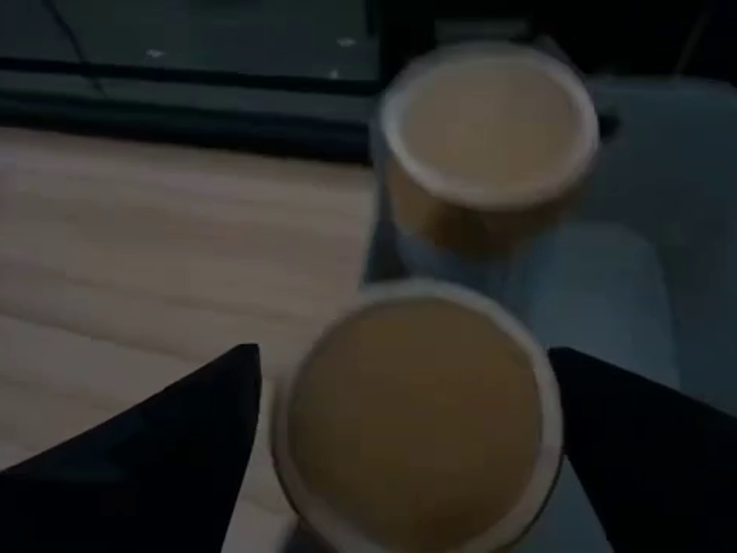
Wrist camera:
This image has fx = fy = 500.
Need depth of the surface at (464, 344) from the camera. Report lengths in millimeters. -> 95 millimeters.
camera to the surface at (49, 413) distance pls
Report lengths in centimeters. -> 23.4 centimeters.
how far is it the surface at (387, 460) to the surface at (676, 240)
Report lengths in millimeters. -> 193 millimeters.
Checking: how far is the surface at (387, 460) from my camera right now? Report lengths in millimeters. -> 87 millimeters.
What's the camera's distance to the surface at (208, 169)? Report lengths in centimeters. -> 30.5 centimeters.
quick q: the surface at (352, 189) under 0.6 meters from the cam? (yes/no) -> Yes.
